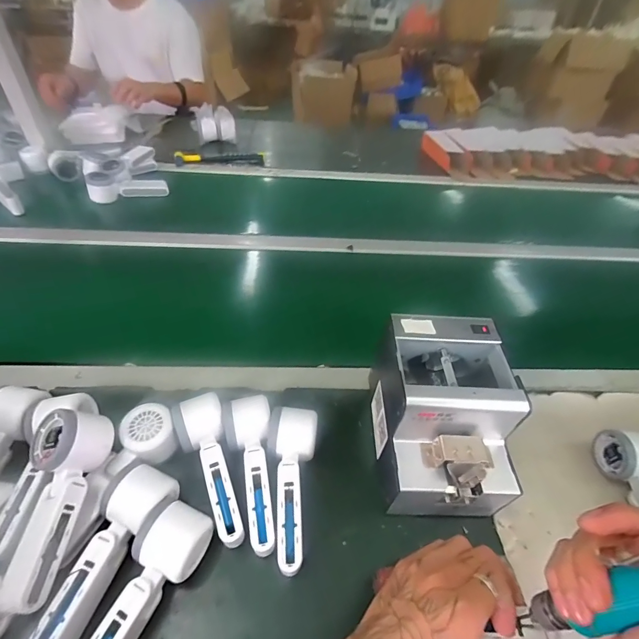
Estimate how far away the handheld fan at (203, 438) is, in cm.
40.9
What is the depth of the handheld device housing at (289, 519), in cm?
40.4
